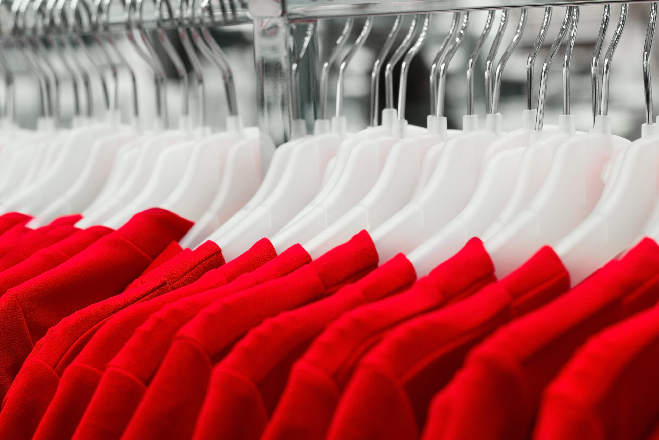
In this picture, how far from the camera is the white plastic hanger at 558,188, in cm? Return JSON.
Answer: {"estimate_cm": 60.2}
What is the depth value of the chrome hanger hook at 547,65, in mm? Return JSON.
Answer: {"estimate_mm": 676}
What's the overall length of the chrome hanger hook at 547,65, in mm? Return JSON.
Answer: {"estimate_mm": 90}
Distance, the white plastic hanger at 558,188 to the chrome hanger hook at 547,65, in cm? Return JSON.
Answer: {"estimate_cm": 11.7}
